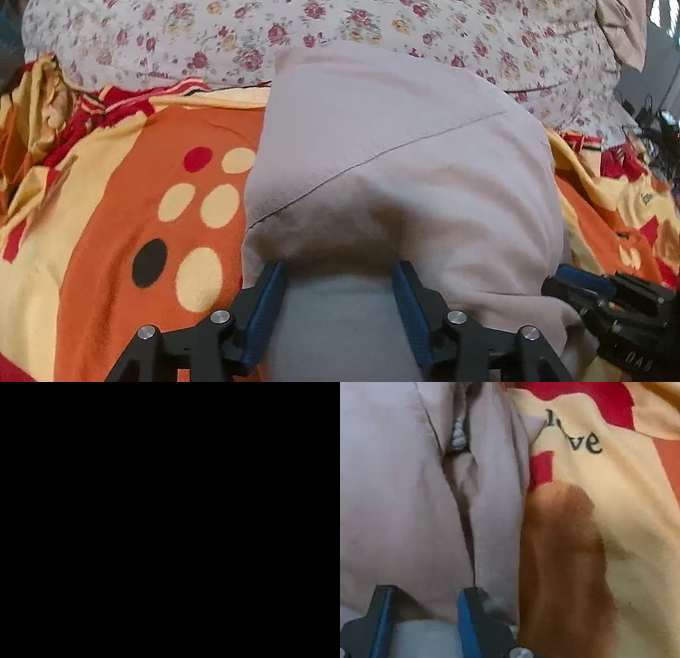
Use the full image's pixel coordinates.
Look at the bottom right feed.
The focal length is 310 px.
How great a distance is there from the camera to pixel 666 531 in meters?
0.16

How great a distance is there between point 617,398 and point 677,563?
15.8cm

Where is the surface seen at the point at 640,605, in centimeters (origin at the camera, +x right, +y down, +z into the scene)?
(6.3, 3.8, 13.2)

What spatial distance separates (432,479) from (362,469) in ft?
0.10

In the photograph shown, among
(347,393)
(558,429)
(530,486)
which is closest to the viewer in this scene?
(347,393)

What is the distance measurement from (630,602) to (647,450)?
4.50 inches

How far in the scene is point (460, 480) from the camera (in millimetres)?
130

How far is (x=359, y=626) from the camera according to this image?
84 mm

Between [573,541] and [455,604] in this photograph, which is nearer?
[455,604]

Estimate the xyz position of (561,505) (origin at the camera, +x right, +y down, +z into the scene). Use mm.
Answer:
(29, -8, 168)

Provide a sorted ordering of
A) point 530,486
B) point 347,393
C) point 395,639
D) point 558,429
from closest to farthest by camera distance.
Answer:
point 395,639
point 347,393
point 530,486
point 558,429

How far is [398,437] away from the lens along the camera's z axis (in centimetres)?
11.8

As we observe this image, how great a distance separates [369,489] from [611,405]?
0.677 ft

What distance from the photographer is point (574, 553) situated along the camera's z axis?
5.91 inches

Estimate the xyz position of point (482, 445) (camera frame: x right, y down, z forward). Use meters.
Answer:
(-0.012, -0.035, 0.140)

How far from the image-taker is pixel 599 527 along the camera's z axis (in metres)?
0.16

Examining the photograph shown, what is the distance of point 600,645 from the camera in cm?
12.0

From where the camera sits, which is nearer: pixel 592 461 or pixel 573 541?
pixel 573 541

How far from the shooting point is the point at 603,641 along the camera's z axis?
12.1 cm

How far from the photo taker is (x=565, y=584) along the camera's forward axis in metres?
0.14

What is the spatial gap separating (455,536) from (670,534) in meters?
0.12

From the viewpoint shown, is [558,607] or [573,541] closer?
[558,607]

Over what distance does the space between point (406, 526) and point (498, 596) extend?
0.05 metres
